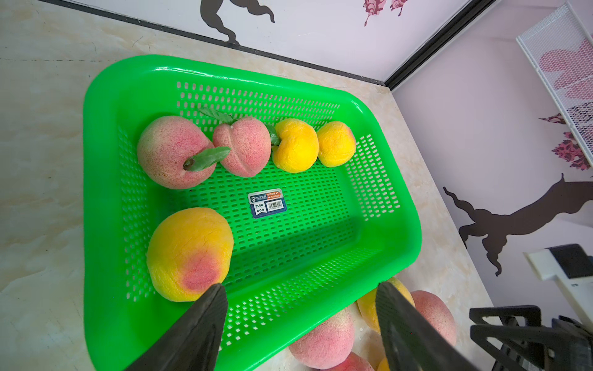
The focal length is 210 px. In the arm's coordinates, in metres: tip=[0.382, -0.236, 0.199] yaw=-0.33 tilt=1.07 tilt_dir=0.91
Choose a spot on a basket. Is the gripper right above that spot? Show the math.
Basket: at (96, 128)
Spot straight below the gripper: (218, 300)
Gap right in the image ≈ -0.124 m
Gap up in the image ≈ 0.103 m
Image right, in the arm's axes = (cos(yaw), sin(yaw)) = (cos(-0.33), sin(-0.33)) = (0.946, -0.324)
Image up, in the arm's axes = (-sin(yaw), cos(yaw)) = (0.324, 0.946)
Move = gap right * image right + gap up * image up = -0.124 * (0.946, -0.324) + 0.103 * (0.324, 0.946) = (-0.084, 0.138) m
Goal = tip + move = (0.382, -0.236) + (-0.084, 0.138) = (0.298, -0.098) m
Distance to move = sqrt((-0.084)^2 + 0.138^2) = 0.162 m
Lined up (within 0.02 m)? 0.162 >= 0.02, so no
